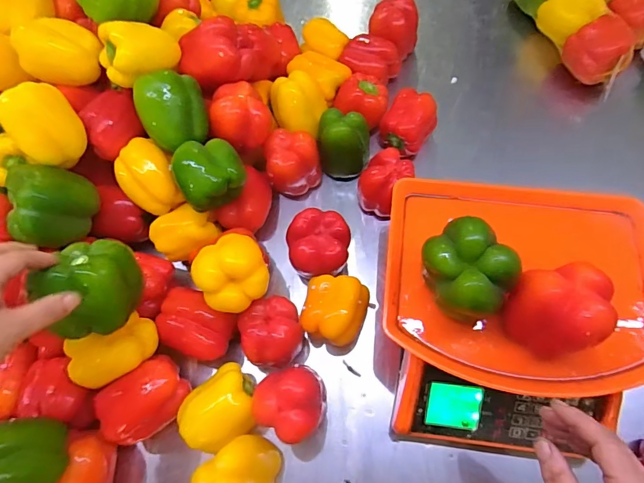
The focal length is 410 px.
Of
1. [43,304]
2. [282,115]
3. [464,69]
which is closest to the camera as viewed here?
[43,304]

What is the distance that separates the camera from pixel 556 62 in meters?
0.727

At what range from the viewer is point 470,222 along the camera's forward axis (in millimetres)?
367

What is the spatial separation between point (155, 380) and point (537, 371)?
406mm

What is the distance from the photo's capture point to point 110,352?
1.487 feet

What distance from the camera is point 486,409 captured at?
17.62 inches

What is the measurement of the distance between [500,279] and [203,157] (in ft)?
1.144

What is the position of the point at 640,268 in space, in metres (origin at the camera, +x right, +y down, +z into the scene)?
(0.353, 0.030, 0.438)

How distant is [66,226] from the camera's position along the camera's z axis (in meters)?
0.502

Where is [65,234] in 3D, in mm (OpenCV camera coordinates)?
(-306, -8, 505)

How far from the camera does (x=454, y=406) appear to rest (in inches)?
17.79

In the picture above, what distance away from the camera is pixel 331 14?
0.799 meters

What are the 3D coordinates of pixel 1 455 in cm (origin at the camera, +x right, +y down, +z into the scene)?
(-29.2, 19.5, 38.9)

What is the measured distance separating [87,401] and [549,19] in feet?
2.938

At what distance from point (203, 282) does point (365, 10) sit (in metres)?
0.650

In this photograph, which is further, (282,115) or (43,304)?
(282,115)

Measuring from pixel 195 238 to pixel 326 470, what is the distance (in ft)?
1.509

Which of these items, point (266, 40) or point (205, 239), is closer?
point (205, 239)

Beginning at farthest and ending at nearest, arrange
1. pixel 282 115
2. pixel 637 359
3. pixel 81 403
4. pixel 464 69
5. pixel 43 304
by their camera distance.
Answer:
pixel 464 69 → pixel 282 115 → pixel 81 403 → pixel 637 359 → pixel 43 304

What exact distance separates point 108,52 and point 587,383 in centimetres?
64.1

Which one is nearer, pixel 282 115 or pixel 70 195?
pixel 70 195

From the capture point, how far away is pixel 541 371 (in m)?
0.398

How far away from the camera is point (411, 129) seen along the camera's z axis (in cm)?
58.4
